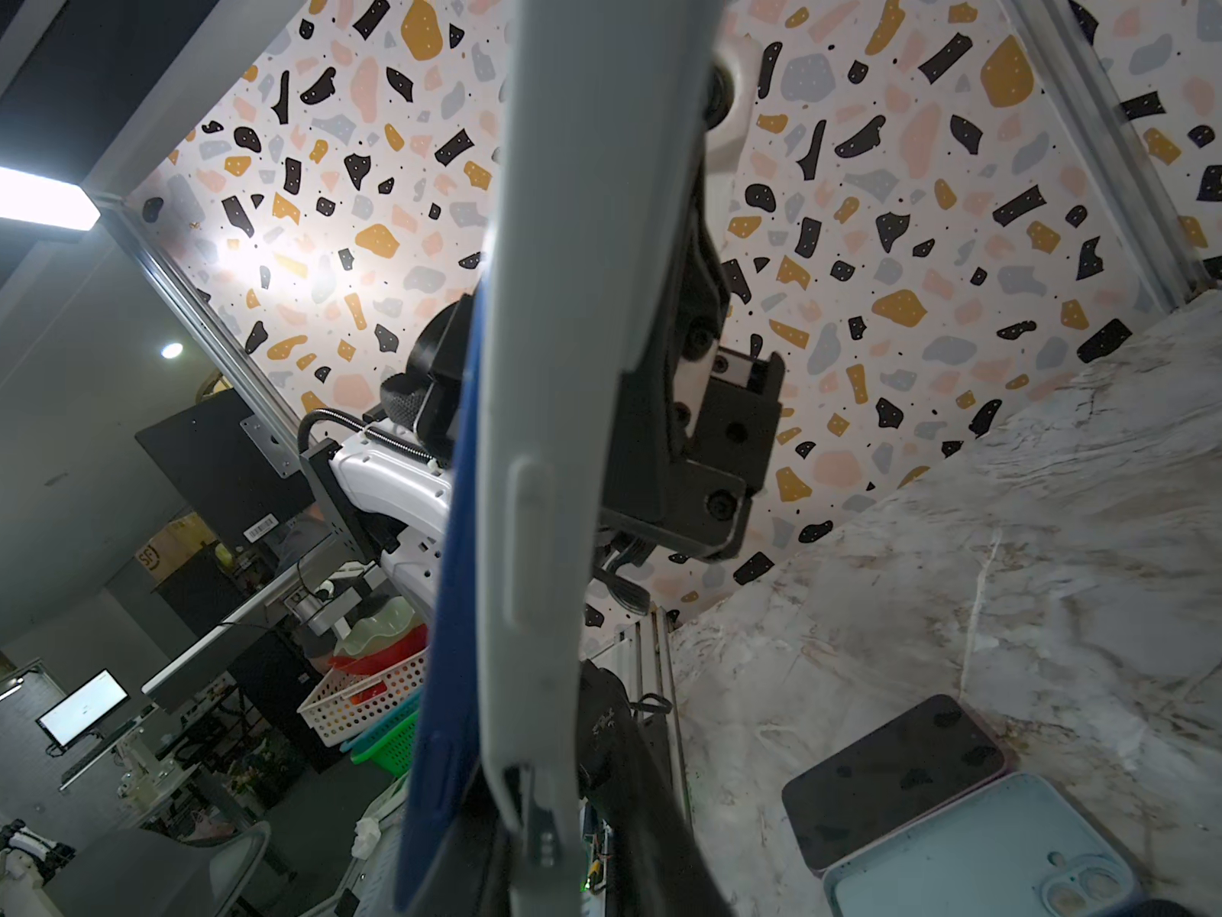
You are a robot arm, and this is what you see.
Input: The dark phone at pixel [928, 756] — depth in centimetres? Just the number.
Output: 35.8
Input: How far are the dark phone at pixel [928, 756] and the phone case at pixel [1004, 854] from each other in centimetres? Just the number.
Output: 6.7
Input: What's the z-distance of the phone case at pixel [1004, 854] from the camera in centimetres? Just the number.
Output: 29.3
